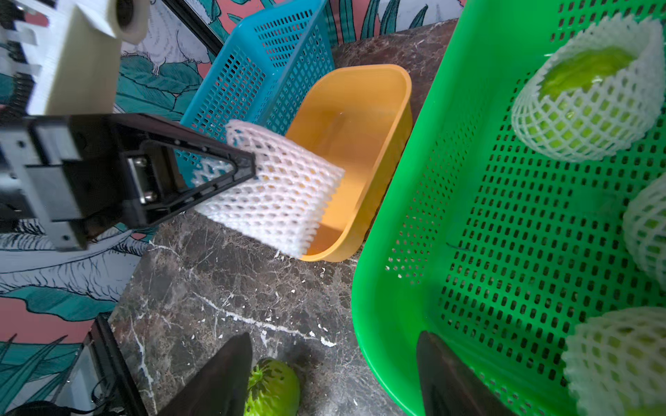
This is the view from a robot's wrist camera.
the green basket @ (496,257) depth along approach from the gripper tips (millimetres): 114
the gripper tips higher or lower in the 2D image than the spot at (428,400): higher
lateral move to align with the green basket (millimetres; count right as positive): +152
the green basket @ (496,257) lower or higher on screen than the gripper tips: higher
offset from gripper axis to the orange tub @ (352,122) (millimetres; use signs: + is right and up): +32, +44
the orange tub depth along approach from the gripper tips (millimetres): 323
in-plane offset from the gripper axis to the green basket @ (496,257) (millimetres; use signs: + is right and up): +152, -42
